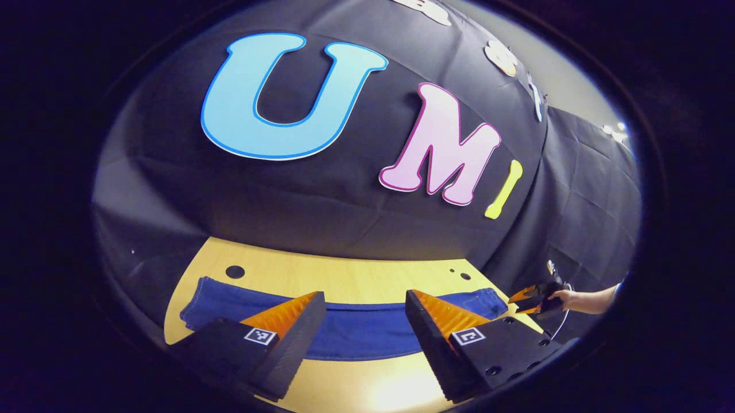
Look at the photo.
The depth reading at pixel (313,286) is 34.7 cm.
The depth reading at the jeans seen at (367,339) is 24.6 cm.
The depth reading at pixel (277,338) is 6.2 cm.
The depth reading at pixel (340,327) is 26.2 cm.
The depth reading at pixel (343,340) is 23.4 cm.
